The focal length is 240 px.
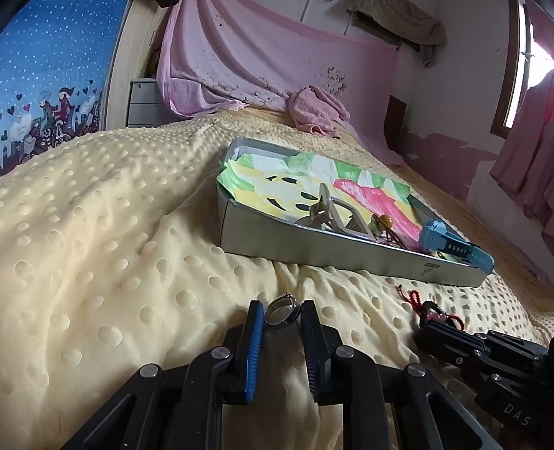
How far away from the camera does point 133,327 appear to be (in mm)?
78

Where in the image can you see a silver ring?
[281, 312]

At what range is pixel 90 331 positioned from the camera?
6.7 cm

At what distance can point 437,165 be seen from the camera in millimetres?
1278

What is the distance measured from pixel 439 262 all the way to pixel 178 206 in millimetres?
231

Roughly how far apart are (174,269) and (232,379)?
0.236 feet

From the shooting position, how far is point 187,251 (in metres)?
0.133

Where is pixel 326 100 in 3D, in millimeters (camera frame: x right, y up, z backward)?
(285, 749, -1247)

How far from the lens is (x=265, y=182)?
0.285 m

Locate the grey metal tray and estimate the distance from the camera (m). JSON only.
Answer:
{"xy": [323, 257], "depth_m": 0.161}

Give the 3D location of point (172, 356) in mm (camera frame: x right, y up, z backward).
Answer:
(-43, -52, -77)

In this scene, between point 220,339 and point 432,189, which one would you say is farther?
point 432,189

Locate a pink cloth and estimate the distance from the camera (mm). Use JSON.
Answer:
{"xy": [316, 107], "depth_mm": 1150}

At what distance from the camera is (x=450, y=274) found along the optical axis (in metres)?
0.192

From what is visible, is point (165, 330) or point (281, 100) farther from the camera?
point (281, 100)

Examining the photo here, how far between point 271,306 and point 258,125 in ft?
2.702

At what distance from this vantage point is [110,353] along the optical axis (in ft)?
0.210

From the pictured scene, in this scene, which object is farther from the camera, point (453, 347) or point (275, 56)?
point (275, 56)

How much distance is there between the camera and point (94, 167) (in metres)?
0.160

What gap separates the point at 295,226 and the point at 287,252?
0.068 ft
